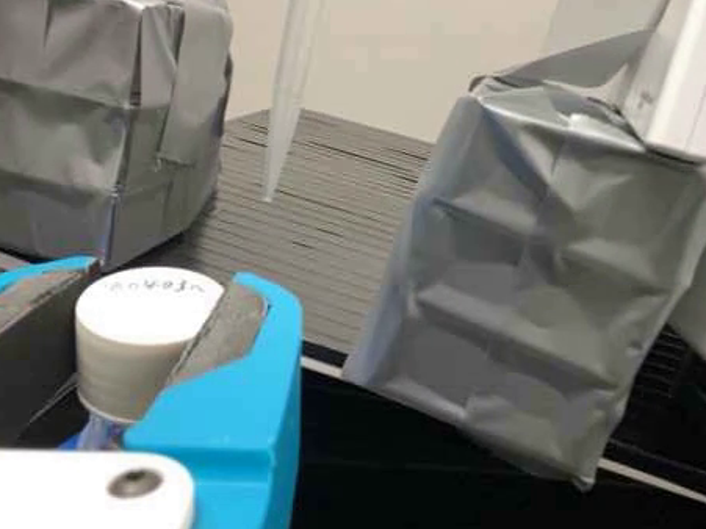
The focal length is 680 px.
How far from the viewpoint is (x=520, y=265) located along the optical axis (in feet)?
0.719

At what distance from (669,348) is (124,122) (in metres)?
0.264

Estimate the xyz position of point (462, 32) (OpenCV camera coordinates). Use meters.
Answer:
(0.125, -0.266, 0.769)

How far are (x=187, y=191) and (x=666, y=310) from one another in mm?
222

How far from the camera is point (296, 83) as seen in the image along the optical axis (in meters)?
0.217

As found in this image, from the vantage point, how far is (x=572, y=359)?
22.6cm

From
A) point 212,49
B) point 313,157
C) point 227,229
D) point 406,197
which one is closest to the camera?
point 212,49

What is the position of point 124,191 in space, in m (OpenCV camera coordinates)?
(-0.093, -0.030, 0.279)

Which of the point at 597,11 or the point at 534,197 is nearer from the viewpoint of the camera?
the point at 534,197

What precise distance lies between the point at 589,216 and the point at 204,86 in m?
0.192

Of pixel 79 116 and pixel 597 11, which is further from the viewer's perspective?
pixel 597 11

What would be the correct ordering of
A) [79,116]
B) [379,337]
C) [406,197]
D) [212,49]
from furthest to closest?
[406,197] → [212,49] → [79,116] → [379,337]

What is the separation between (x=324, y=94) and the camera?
83.9 centimetres

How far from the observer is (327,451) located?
12.20 inches

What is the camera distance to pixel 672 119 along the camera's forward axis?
18.7cm

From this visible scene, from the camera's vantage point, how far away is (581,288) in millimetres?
216

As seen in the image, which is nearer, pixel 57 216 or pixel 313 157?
pixel 57 216

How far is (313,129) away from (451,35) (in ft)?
0.682

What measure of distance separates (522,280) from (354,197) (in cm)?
28.2

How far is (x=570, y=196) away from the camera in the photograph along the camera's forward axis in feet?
0.680

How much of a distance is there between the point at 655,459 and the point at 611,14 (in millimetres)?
237

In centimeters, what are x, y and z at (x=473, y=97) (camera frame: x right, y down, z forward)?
(3.7, -5.1, 20.7)

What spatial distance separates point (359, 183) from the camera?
20.99 inches
